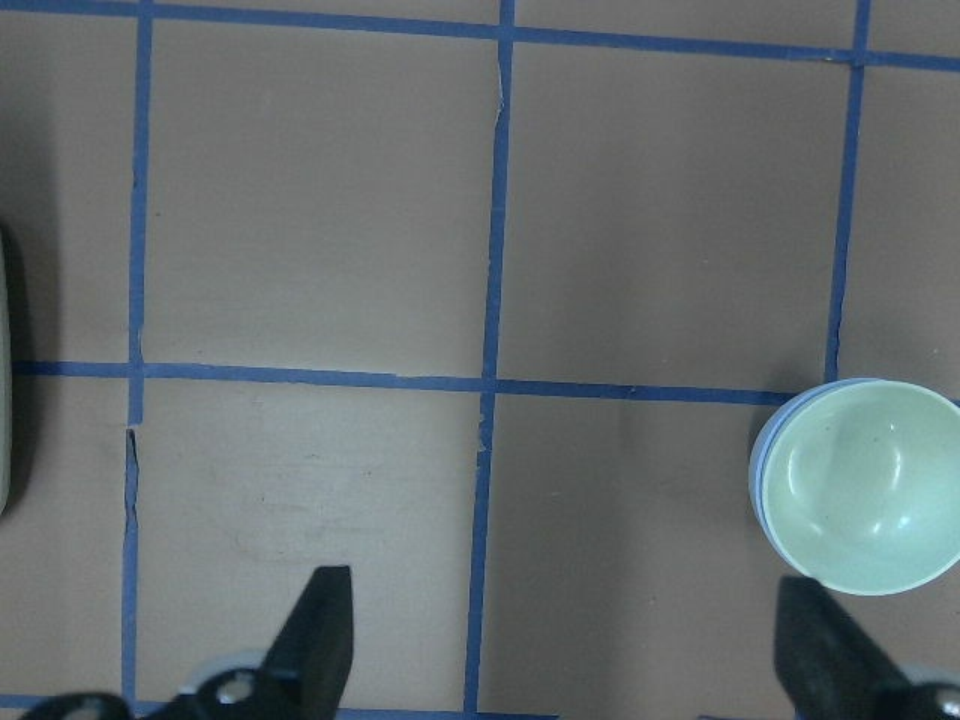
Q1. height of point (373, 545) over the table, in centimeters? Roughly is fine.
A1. 0 centimeters

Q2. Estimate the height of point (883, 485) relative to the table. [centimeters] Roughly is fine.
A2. 2 centimeters

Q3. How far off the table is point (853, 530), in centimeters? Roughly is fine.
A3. 2 centimeters

